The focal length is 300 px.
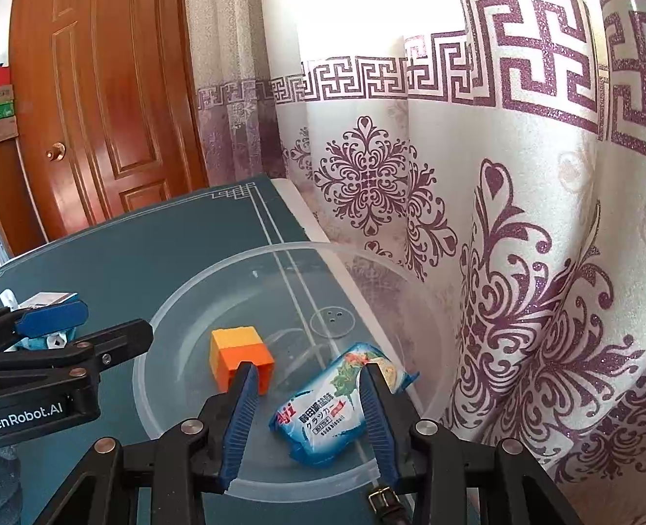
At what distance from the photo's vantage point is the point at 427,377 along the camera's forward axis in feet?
0.590

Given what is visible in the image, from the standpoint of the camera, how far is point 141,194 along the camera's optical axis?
936 mm

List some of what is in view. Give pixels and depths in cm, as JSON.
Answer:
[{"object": "brass buckle", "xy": [384, 500], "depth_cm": 12.5}]

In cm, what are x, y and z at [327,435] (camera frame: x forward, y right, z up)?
(14.4, 0.3, -9.3)

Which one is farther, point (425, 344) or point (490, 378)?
point (425, 344)

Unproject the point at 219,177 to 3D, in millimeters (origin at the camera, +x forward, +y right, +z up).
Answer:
(621, -225, 193)

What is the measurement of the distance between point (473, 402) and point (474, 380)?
0.048 feet

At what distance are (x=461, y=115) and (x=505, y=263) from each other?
106mm

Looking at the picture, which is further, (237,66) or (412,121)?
(237,66)

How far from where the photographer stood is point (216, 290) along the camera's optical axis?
0.262 metres

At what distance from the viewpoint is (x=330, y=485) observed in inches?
4.34

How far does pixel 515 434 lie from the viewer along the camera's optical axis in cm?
9.7

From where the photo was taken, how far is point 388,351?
220 millimetres

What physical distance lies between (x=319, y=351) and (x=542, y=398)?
16.5 centimetres

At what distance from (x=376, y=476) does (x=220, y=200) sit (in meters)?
0.489

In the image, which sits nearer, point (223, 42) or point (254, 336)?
point (254, 336)

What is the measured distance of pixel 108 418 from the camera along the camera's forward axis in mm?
167

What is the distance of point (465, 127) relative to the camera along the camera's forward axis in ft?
0.504
